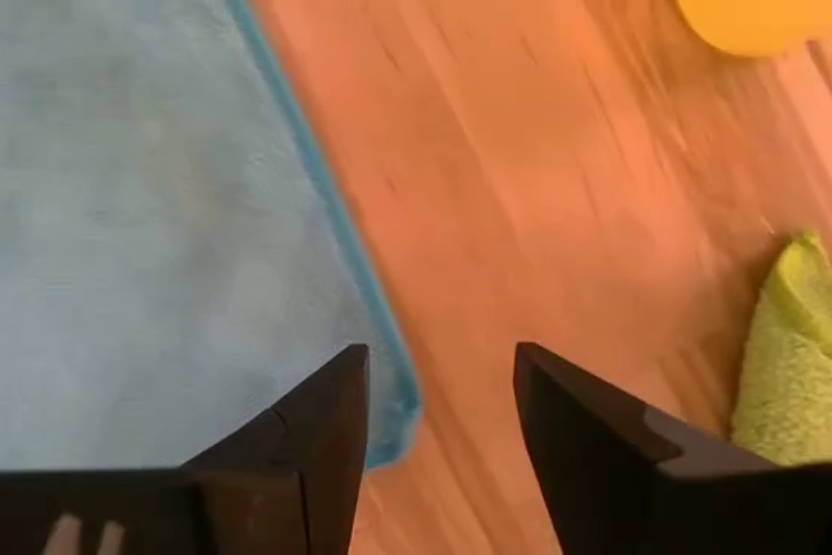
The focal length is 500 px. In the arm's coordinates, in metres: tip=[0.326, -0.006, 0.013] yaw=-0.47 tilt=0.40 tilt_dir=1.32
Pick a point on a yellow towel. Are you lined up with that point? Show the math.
Yellow towel: pixel (811, 398)
Spot straight below the gripper: (446, 352)
Offset right in the picture: about 0.090 m
Offset up in the picture: about -0.012 m
Picture right, in the arm's axes = (cos(yaw), sin(yaw)) = (cos(-0.47), sin(-0.47)) = (0.892, -0.453)
Picture up, in the arm's axes = (-sin(yaw), cos(yaw)) = (0.453, 0.892)
Move = offset right * picture right + offset up * picture up = 0.090 * (0.892, -0.453) + (-0.012) * (0.453, 0.892) = (0.075, -0.051) m
Goal = tip + move = (0.326, -0.006) + (0.075, -0.051) = (0.401, -0.057) m
Length of the move = sqrt(0.075^2 + (-0.051)^2) = 0.091 m
Lined up (within 0.02 m)? 0.091 >= 0.02, so no
